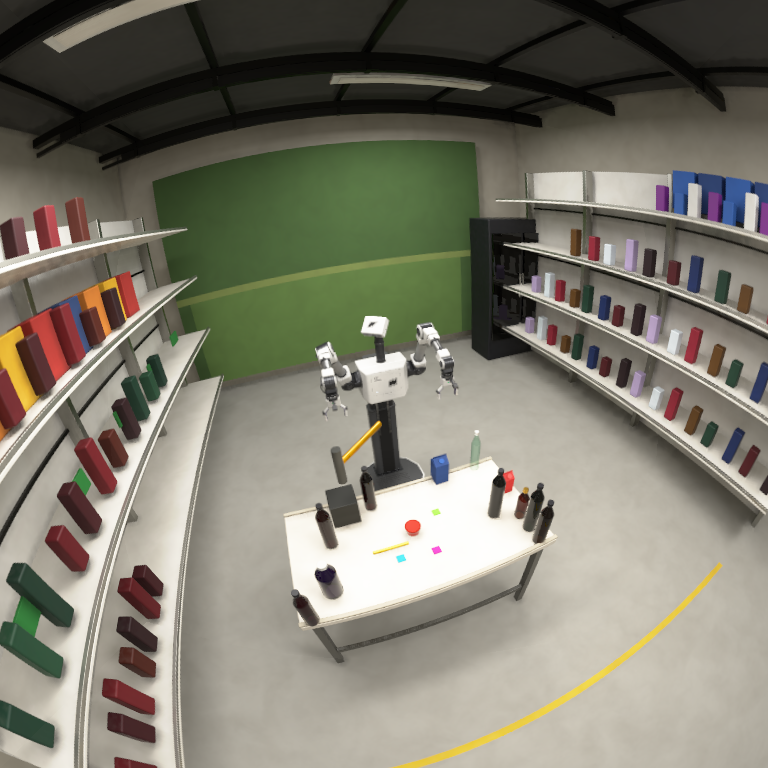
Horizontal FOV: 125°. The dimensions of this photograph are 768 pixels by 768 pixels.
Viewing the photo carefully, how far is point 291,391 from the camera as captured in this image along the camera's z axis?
5.02 metres

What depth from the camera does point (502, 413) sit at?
403.6 centimetres

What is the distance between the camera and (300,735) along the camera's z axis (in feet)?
4.21

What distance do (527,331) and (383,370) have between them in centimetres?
323.9

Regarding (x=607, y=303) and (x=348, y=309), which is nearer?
(x=607, y=303)

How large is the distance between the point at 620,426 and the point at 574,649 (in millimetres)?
2758

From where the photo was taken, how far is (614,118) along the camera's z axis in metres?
2.86

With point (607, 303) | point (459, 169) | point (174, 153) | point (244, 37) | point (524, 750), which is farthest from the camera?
point (459, 169)

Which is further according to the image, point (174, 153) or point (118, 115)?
point (174, 153)

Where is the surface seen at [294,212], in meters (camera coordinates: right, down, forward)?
(-1.231, -2.358, 4.331)

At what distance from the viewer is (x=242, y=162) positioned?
3.80 metres

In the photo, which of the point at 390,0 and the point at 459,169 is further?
the point at 459,169

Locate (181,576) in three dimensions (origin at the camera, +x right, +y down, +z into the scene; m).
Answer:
(-1.250, 1.188, 1.690)

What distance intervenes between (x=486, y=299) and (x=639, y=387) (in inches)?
101.15

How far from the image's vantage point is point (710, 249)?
2.06m

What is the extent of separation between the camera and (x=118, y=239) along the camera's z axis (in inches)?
66.56

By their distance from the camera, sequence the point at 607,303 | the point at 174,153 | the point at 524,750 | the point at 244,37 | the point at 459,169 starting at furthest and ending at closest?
1. the point at 459,169
2. the point at 174,153
3. the point at 607,303
4. the point at 244,37
5. the point at 524,750

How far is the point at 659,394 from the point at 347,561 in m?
3.17

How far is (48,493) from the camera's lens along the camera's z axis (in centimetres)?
131.7

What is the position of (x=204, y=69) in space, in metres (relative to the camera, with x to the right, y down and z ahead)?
(-1.559, -2.731, 1.885)

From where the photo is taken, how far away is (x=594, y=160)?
137.39 inches

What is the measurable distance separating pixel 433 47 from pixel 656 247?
2.95 meters

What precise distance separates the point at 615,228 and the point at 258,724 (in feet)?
17.90
